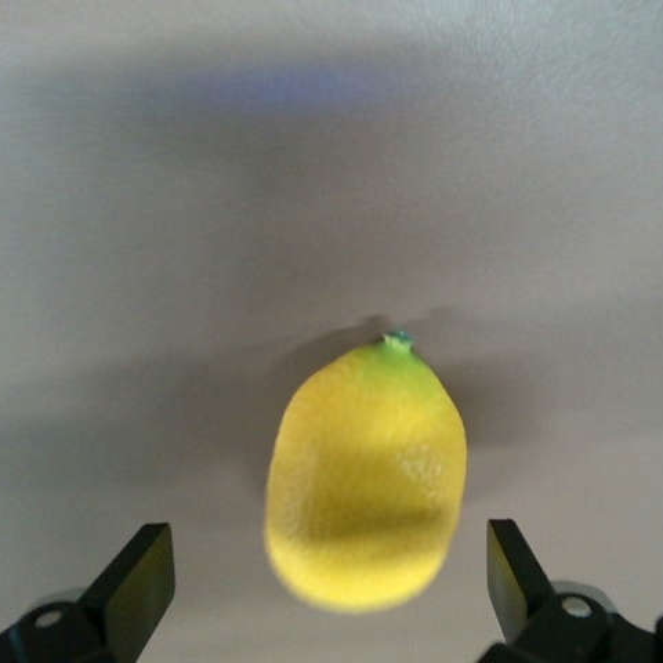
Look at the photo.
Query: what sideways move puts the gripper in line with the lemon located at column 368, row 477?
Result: 1.1 centimetres to the right.
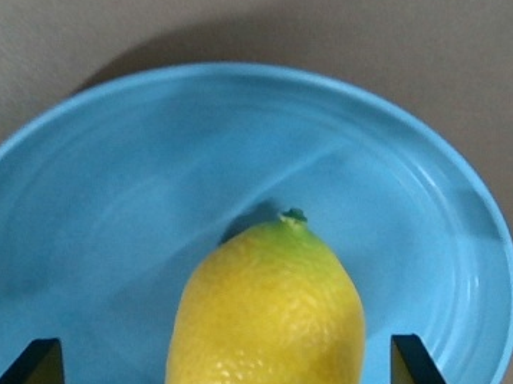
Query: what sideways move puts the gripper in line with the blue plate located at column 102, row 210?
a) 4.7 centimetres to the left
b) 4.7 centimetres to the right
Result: a
